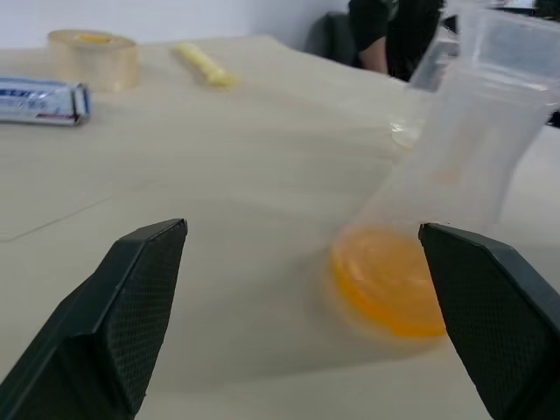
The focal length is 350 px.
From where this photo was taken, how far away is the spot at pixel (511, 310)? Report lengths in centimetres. 6.5cm
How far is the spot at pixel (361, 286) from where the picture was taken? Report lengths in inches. 7.4in
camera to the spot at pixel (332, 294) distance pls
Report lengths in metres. 0.188m
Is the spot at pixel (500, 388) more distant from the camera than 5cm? Yes
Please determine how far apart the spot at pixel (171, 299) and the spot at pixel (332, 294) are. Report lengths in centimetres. 11.7cm
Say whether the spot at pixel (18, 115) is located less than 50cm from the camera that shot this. Yes
